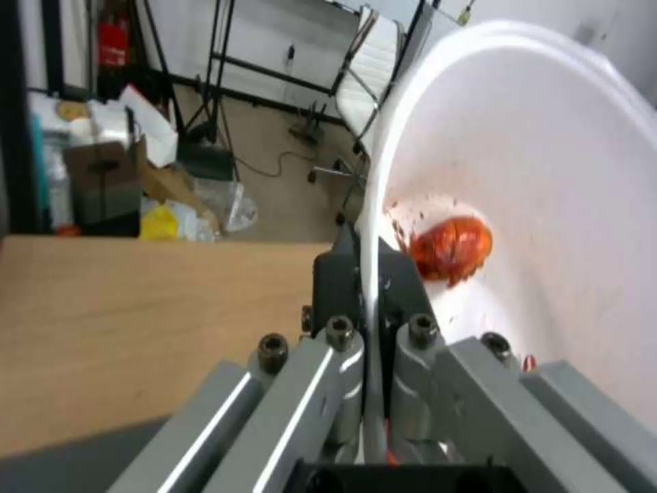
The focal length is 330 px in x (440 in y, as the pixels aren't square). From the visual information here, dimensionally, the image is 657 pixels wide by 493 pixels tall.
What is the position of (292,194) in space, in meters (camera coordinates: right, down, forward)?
(-0.262, -0.286, 2.423)

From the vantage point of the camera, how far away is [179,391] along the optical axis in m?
0.452

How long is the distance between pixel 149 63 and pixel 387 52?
1751mm

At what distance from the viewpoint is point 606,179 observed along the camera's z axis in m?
0.194

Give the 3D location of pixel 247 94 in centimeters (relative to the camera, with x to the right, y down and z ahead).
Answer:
(-70.8, -100.0, 288.6)

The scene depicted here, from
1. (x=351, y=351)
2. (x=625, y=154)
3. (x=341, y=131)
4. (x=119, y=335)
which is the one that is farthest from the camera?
(x=341, y=131)

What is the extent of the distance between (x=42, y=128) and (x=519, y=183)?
99.5 cm

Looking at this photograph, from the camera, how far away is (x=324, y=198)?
8.422ft

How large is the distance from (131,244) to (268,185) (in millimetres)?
1834

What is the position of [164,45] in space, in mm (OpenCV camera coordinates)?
(-1234, -1136, 2473)

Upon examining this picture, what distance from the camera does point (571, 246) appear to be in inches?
8.45

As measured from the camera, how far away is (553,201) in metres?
0.214

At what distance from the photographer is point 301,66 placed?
2976mm

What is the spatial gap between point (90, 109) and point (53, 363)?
2.394 feet

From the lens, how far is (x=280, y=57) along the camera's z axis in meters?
2.851

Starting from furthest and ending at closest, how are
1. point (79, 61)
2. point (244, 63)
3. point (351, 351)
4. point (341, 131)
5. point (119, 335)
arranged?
point (341, 131), point (244, 63), point (79, 61), point (119, 335), point (351, 351)

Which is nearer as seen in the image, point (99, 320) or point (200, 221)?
point (99, 320)

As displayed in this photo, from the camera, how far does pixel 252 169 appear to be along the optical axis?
7.849 feet

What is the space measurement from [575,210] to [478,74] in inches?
3.96

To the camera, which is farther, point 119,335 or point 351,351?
point 119,335

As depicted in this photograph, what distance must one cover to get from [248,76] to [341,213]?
1.242 meters

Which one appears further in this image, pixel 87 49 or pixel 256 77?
pixel 256 77

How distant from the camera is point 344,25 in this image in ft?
9.611
